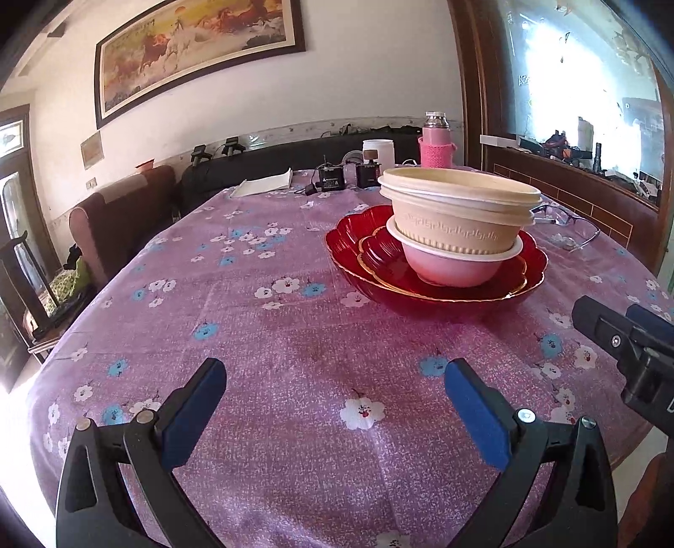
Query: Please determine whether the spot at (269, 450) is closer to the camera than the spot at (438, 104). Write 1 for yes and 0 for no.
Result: 1
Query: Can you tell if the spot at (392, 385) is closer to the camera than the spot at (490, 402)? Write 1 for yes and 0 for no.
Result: 0
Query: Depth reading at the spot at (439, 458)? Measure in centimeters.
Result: 9.5 centimetres
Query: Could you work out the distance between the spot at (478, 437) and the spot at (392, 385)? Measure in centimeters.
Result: 7.9 centimetres
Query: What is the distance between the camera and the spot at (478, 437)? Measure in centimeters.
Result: 6.7 centimetres
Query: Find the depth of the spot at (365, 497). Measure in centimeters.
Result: 8.5 centimetres
